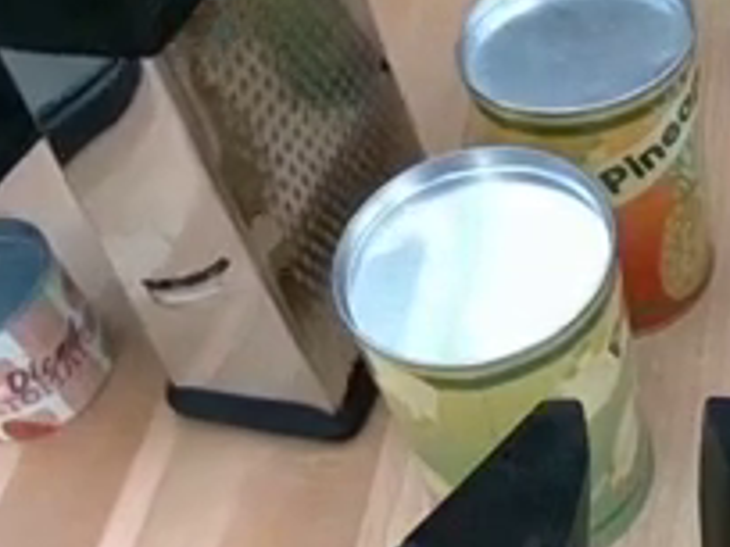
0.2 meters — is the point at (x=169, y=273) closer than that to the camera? Nope.
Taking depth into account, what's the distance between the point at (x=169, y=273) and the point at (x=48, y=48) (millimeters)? 91
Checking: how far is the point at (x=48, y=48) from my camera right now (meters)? 0.32
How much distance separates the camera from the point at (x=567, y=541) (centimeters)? 8
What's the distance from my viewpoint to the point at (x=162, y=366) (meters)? 0.43
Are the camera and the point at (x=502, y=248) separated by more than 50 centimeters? Nope.
